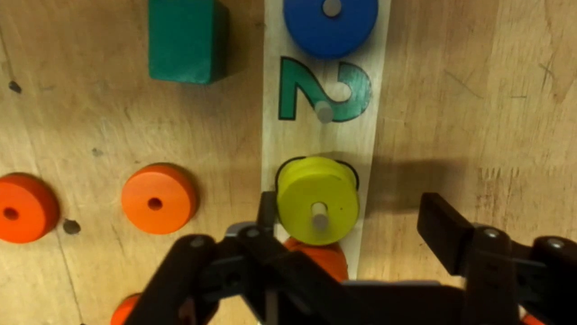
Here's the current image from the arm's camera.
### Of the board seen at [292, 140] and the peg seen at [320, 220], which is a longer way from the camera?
The board.

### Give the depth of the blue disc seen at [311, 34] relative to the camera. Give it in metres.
0.132 metres.

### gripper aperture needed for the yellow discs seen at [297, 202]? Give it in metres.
0.037 metres.

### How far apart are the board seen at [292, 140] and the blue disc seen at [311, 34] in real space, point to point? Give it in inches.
2.1 inches.

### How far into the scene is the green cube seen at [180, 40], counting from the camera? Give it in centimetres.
12.1 centimetres.

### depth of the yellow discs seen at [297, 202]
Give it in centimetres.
14.7 centimetres.

